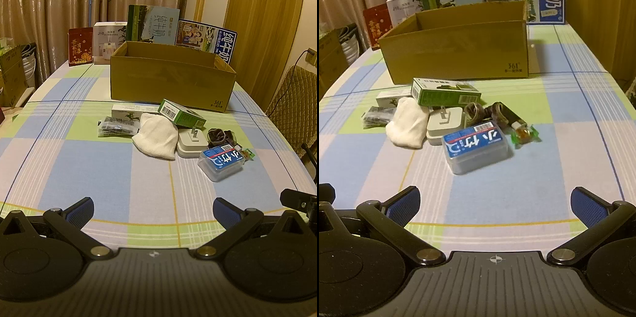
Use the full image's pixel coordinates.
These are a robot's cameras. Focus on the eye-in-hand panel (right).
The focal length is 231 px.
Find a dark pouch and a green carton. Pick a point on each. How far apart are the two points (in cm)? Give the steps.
Dark pouch: at (490, 111), depth ≈ 35.3 cm
Green carton: at (447, 95), depth ≈ 37.6 cm
Difference across the image ≈ 7.9 cm
Depth difference = 37.6 - 35.3 = 2.3 cm
Total distance = sqrt(difference across the image^2 + depth difference^2) = sqrt(7.9^2 + 2.3^2) = 8.2 cm
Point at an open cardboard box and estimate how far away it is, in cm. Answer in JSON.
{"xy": [459, 52], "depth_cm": 46.0}
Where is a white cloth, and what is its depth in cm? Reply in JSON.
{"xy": [407, 124], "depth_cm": 36.4}
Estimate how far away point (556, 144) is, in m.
0.335
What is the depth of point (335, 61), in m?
1.222
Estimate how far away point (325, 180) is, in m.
0.317
